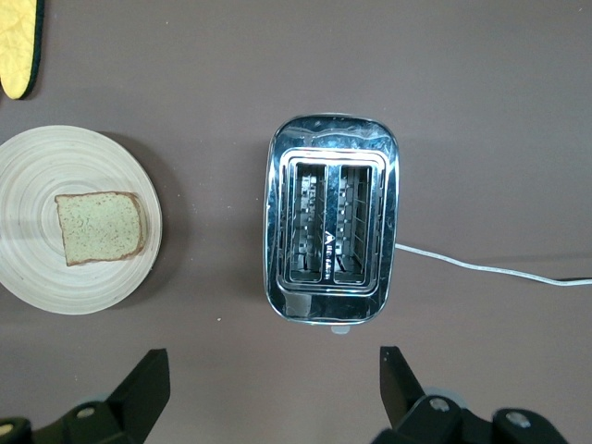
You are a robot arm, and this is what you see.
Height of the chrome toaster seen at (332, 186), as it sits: 18 centimetres
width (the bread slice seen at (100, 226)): 14 centimetres
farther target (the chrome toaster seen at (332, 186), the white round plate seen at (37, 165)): the white round plate
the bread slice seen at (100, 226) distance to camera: 57 centimetres
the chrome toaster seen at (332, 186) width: 15 centimetres
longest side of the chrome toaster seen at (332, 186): 24 centimetres
